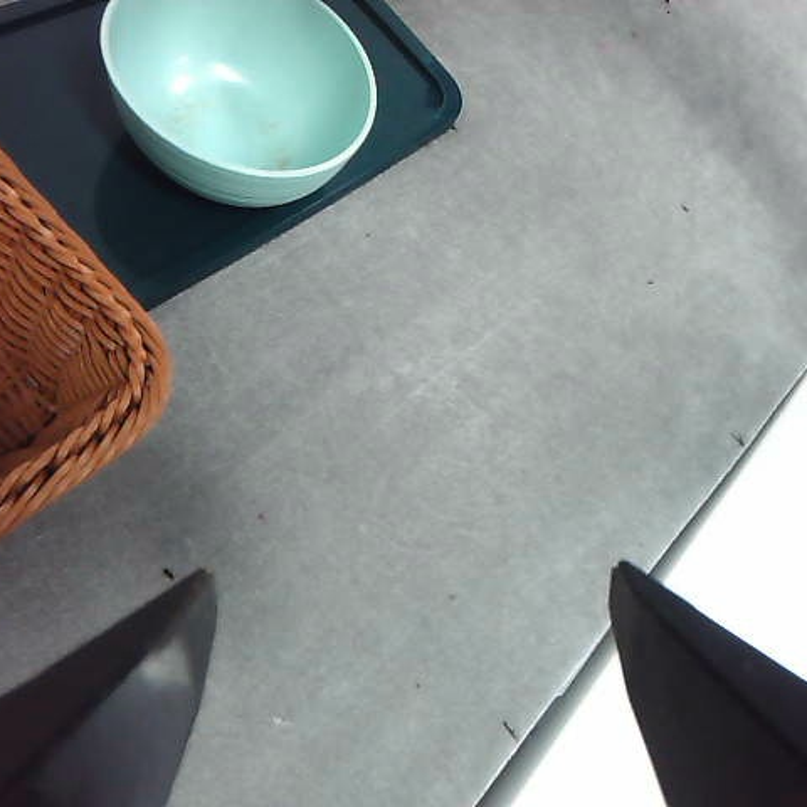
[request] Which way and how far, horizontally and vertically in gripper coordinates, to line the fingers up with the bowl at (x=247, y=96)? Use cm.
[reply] left: 8.8 cm / up: 8.2 cm
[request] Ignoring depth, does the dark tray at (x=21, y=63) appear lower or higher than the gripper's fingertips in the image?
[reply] higher
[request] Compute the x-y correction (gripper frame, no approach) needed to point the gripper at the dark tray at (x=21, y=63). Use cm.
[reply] left: 18.8 cm / up: 9.6 cm
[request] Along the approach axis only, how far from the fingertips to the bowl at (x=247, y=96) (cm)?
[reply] 32.3 cm
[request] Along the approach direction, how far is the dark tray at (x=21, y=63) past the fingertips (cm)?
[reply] 29.2 cm
